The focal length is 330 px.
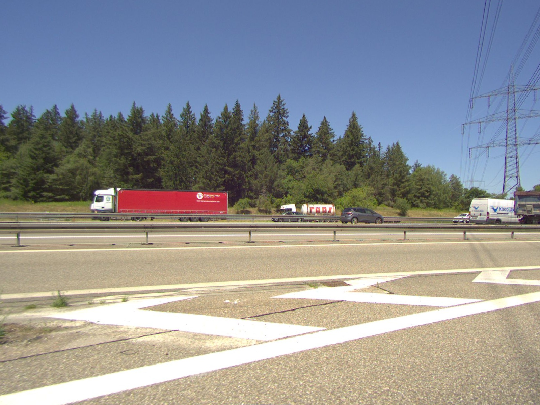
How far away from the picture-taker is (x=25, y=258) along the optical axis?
7.84m

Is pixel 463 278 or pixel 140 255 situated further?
pixel 140 255

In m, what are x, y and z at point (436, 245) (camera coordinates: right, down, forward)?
(6.23, 1.57, 12.58)

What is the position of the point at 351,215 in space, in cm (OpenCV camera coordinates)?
(770, 114, 3151)

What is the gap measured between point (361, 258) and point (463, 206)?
28.0 metres

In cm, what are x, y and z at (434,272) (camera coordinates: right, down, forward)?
(365, 149, 744)

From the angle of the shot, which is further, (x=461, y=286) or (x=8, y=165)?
(x=8, y=165)

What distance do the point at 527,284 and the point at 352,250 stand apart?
15.8 ft

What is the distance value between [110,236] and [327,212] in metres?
20.3

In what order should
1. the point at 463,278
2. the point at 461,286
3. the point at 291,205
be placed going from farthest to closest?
1. the point at 291,205
2. the point at 463,278
3. the point at 461,286

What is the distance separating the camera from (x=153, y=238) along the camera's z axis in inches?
560

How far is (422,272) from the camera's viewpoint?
7376mm

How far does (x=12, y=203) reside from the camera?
228ft

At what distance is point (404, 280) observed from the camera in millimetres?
6460

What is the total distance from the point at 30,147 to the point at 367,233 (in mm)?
83695

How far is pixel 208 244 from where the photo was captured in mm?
11221

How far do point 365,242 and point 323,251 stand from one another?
11.7 feet

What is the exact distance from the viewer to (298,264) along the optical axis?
7.87m

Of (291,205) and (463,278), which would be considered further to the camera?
(291,205)

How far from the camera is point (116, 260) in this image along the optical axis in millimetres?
8047

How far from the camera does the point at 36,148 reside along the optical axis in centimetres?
7648

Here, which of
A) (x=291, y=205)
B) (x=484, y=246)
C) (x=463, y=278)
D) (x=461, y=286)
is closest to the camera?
(x=461, y=286)

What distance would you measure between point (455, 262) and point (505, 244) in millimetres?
6822
